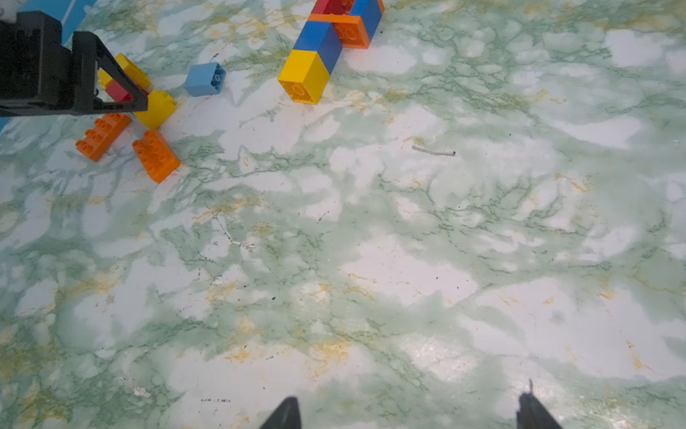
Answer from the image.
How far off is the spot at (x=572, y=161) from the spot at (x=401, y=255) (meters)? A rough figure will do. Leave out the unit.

0.16

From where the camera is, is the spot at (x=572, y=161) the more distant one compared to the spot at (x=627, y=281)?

yes

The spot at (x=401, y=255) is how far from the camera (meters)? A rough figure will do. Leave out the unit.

0.27

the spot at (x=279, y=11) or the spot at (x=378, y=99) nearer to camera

spot at (x=378, y=99)

